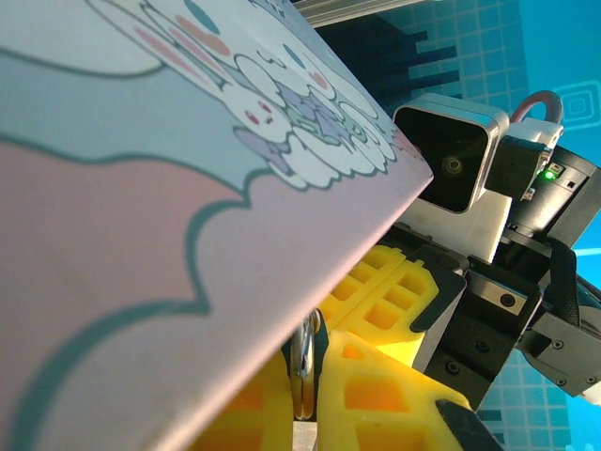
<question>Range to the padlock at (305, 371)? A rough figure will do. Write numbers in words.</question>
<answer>Seven centimetres</answer>
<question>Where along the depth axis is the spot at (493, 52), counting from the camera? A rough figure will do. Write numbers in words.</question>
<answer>Sixty-three centimetres</answer>
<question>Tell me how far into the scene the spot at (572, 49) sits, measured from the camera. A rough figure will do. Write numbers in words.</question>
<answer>Sixty centimetres</answer>
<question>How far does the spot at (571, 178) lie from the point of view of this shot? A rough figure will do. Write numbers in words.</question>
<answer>Twenty centimetres</answer>
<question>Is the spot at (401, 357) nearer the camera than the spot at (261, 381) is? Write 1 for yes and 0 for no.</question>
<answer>0</answer>
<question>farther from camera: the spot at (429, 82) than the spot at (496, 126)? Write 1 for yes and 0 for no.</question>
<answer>1</answer>
